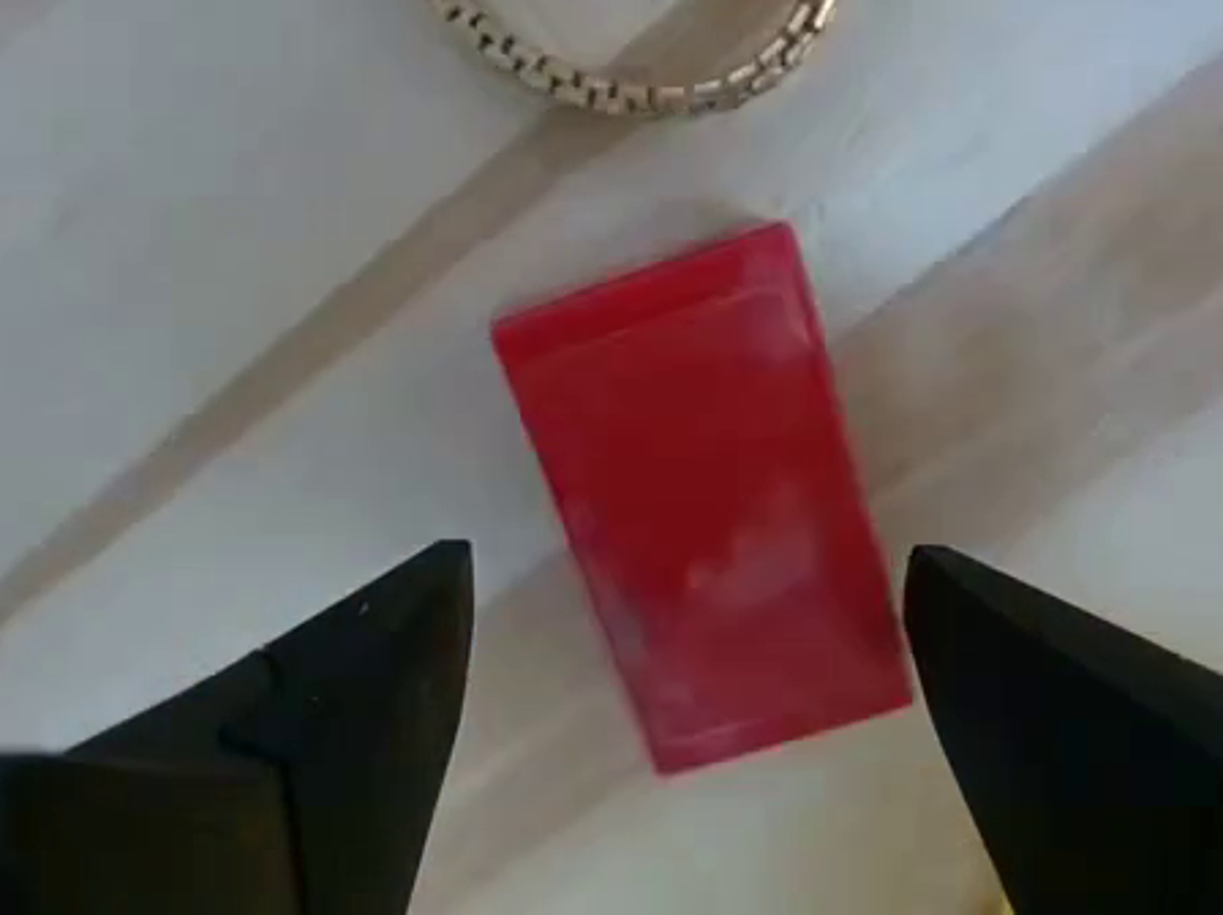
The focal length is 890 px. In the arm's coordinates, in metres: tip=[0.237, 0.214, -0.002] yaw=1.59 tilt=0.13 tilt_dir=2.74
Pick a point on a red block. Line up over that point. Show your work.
Red block: pixel (671, 368)
Going straight down, the gripper lands at: (693, 577)
Offset right in the picture ≈ -0.003 m
Offset up in the picture ≈ 0.026 m
Picture right, in the arm's axes = (cos(yaw), sin(yaw)) = (cos(1.59), sin(1.59)) = (-0.019, 1.000)
Picture up, in the arm's axes = (-sin(yaw), cos(yaw)) = (-1.000, -0.019)
Move = offset right × picture right + offset up × picture up = -0.003 × (-0.019, 1.000) + 0.026 × (-1.000, -0.019) = (-0.026, -0.003) m
Target = tip + move = (0.237, 0.214) + (-0.026, -0.003) = (0.211, 0.211) m
Distance to move = √((-0.026)² + (-0.003)²) = 0.026 m
Already lined up (within 0.02 m)? 0.026 ≥ 0.02, so no
